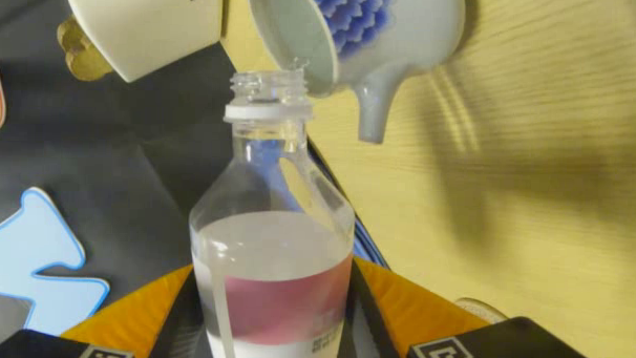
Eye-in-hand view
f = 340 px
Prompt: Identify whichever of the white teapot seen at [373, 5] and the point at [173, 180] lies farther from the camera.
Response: the point at [173, 180]

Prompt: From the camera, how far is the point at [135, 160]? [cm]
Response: 47.0 centimeters

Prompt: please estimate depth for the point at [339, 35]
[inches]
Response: 3.7 inches

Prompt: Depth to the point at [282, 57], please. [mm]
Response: 134 millimeters

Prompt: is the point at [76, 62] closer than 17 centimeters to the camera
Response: no

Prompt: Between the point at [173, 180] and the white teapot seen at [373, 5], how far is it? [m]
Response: 0.474 meters

